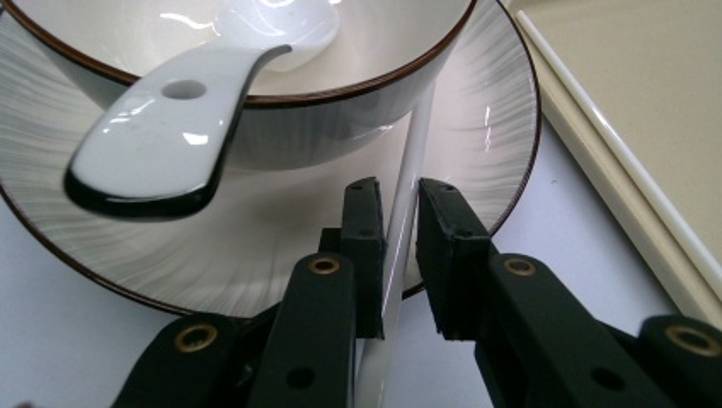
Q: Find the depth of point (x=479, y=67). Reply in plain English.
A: The distance between the lens and point (x=479, y=67) is 0.155m.
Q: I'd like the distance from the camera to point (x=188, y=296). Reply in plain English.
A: In this image, the depth of point (x=188, y=296) is roughly 0.099m.
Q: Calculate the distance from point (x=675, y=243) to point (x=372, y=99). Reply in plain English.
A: Point (x=675, y=243) and point (x=372, y=99) sit about 0.152m from each other.
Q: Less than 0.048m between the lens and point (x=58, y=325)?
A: No
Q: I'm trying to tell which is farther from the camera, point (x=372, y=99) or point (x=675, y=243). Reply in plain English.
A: Seen from the camera, of point (x=372, y=99) and point (x=675, y=243) the further one is point (x=675, y=243).
